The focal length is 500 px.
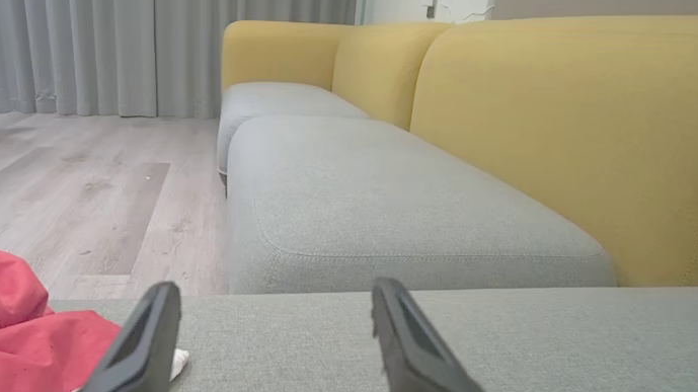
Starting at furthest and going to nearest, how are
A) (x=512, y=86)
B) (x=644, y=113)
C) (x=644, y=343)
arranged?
(x=512, y=86) > (x=644, y=113) > (x=644, y=343)

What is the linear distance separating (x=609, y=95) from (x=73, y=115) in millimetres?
3542

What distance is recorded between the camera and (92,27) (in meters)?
3.358

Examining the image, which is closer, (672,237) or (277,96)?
(672,237)

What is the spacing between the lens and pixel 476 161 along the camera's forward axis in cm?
131.4

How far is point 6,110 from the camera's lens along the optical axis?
3.347m

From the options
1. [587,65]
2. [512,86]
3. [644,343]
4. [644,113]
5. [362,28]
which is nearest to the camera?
[644,343]

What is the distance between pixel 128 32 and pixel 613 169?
341.9cm

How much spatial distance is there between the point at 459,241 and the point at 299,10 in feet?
10.910

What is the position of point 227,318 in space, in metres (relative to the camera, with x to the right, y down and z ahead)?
(-0.105, 0.106, 0.413)

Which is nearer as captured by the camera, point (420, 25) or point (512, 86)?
point (512, 86)

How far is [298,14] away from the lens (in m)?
3.714

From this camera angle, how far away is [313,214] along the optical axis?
75.8 cm

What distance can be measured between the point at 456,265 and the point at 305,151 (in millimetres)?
525

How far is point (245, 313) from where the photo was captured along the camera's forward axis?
1.411ft

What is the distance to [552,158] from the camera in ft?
3.386

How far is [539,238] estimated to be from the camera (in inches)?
30.79

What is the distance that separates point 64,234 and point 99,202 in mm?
340

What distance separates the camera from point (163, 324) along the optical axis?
87 millimetres

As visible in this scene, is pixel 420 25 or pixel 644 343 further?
pixel 420 25

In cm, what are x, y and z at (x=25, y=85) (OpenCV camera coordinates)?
(-231.6, -81.5, 334.1)

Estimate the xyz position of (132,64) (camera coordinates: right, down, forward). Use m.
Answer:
(-1.563, -0.960, 3.500)

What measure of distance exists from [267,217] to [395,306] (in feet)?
2.267
